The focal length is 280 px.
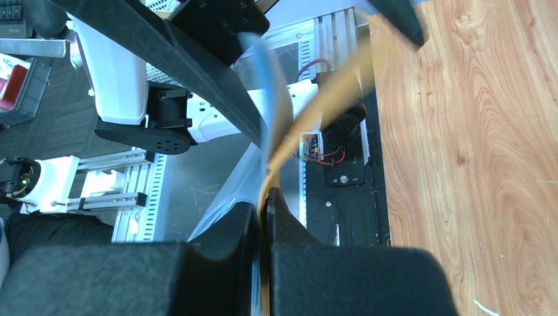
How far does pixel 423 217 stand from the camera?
0.43 metres

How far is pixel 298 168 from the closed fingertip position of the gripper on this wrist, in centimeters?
39.5

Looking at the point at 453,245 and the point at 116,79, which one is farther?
the point at 453,245

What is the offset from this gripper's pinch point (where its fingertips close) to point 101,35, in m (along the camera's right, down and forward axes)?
(-0.153, -0.129, 0.106)

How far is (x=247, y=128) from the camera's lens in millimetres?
142

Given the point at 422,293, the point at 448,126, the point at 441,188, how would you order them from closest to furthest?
the point at 422,293
the point at 441,188
the point at 448,126

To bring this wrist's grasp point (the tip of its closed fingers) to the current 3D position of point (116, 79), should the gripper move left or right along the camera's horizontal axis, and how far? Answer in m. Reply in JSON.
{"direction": "left", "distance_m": 0.168}

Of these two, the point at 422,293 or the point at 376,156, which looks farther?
the point at 376,156

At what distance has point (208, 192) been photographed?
0.61 meters

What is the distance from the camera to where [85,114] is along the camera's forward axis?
2421 millimetres

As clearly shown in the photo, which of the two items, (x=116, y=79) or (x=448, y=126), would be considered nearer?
(x=116, y=79)

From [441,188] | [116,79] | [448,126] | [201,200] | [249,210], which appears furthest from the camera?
[201,200]

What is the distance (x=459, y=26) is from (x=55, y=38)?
650mm

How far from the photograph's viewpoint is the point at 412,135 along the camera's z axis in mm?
482

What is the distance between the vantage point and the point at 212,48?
0.17 meters

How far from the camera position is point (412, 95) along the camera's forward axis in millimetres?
507

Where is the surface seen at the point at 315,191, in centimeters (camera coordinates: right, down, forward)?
(7.0, 6.3, 50.9)

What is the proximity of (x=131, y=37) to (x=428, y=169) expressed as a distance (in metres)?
0.46

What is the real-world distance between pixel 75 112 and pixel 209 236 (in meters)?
3.02

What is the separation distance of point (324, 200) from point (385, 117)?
0.19 metres

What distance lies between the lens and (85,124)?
93.10 inches

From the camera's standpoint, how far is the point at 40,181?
0.70 metres

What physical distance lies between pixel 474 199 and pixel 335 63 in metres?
0.36

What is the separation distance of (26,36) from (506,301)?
735 millimetres

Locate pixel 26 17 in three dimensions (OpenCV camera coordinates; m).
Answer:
(-0.339, -0.188, 0.382)

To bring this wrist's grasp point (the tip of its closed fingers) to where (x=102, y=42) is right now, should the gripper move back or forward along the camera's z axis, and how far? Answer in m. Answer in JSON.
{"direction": "forward", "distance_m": 0.112}

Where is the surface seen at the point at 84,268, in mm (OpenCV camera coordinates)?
(-22, 13, 32)
